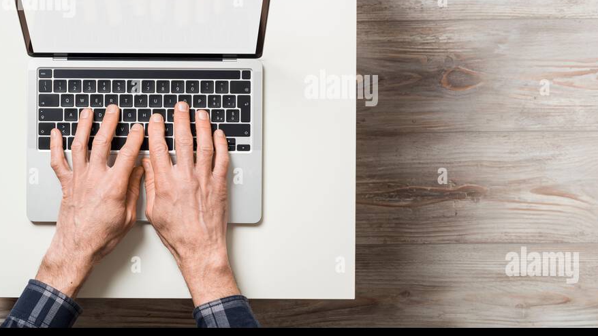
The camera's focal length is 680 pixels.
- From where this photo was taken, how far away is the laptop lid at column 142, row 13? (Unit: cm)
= 85.3
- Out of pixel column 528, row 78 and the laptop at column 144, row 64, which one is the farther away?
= pixel column 528, row 78
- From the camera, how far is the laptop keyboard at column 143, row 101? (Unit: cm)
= 85.4
